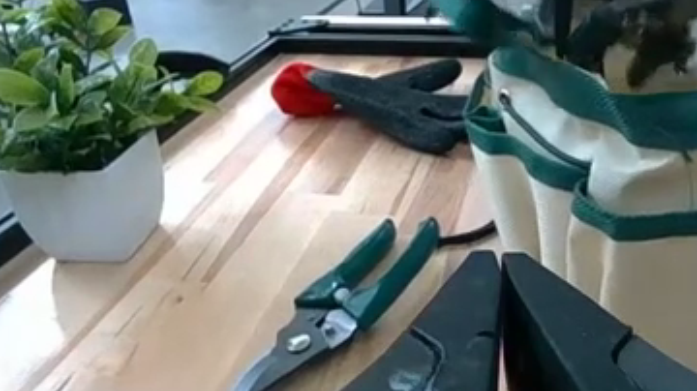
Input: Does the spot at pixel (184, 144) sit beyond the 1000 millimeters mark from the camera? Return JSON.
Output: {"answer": false}
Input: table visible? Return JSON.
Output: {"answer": true}
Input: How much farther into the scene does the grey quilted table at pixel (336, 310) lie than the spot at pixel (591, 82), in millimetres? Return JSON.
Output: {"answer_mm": null}
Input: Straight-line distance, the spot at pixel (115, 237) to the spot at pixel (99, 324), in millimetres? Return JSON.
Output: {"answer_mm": 62}
